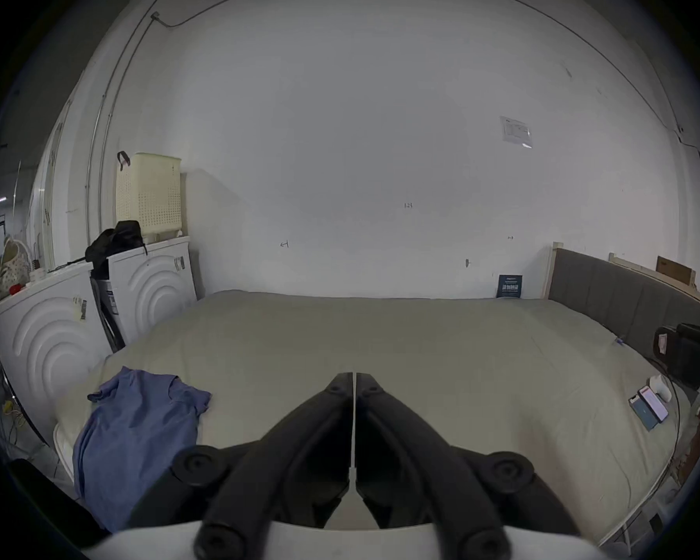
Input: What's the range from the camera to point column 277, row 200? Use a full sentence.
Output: Measured from the camera, point column 277, row 200 is 107.9 centimeters away.
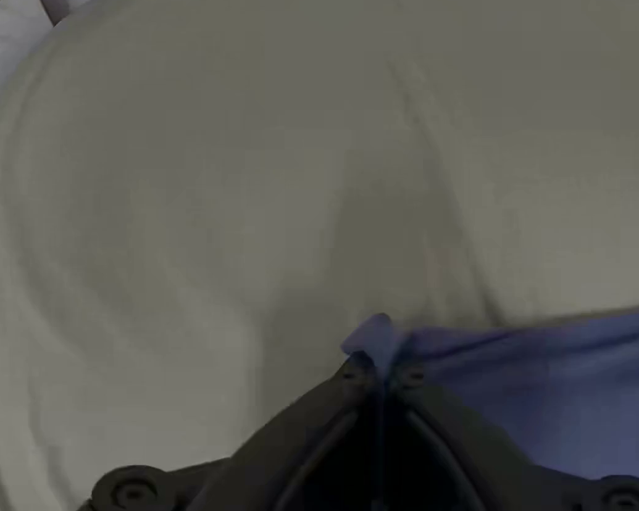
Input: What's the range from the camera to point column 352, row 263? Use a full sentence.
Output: Measured from the camera, point column 352, row 263 is 14.5 centimeters away.
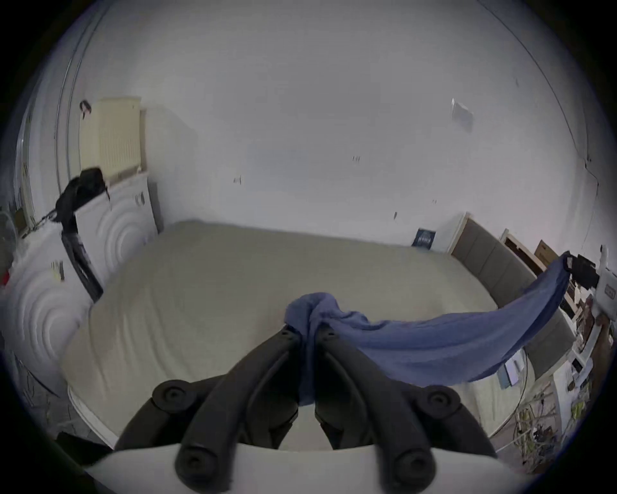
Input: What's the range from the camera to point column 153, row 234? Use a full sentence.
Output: Measured from the camera, point column 153, row 234 is 90.3 centimeters away.
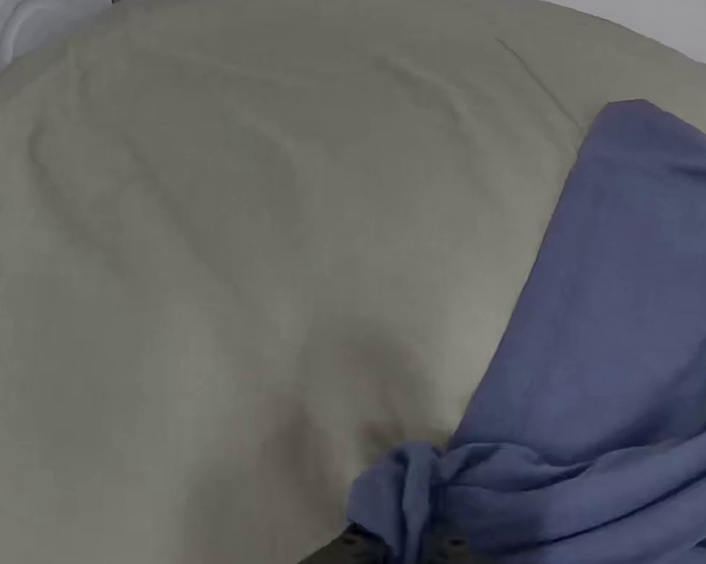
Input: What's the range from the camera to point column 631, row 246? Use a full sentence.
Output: Measured from the camera, point column 631, row 246 is 17.7 centimeters away.
